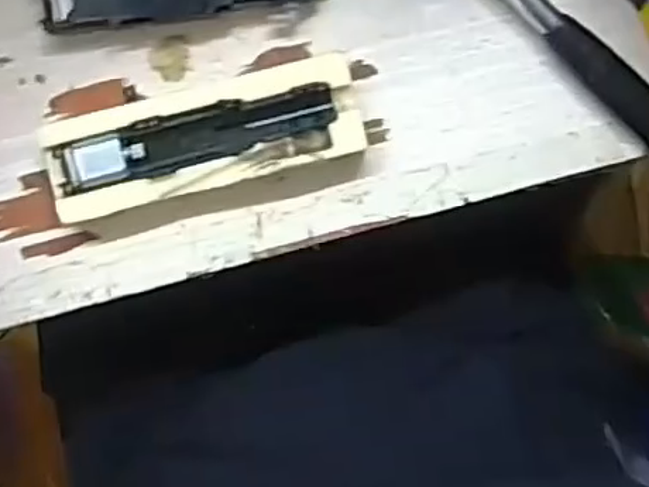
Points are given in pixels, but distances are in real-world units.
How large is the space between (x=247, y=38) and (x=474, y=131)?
0.381 feet

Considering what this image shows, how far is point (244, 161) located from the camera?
353mm

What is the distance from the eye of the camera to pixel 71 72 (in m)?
0.366

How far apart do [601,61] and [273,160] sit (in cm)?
16.4

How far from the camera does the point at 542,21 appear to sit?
36.7 cm

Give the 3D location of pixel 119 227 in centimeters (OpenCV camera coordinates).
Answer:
(-9.4, -0.7, 36.9)

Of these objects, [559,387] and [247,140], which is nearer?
[247,140]

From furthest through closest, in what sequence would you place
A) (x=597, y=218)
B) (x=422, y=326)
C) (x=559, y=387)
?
1. (x=597, y=218)
2. (x=422, y=326)
3. (x=559, y=387)

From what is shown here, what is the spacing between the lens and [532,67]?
1.227 ft

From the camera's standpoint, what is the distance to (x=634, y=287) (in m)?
0.814

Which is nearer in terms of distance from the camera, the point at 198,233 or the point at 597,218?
the point at 198,233

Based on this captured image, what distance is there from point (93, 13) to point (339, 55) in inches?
4.23

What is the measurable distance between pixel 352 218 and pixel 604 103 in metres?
0.134

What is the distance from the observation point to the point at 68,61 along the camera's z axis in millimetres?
365

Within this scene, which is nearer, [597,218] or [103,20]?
[103,20]

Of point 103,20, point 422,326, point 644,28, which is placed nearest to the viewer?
point 103,20

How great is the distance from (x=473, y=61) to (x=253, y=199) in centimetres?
12.3

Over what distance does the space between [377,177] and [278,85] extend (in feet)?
0.218

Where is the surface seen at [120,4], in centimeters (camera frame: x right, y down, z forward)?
(-8.7, -10.2, 34.1)

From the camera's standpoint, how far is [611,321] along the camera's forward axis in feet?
2.991

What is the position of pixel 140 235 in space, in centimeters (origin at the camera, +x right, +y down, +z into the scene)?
(-8.5, -0.4, 37.1)

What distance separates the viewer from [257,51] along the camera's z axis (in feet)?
1.211

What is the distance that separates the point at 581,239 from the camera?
912 mm
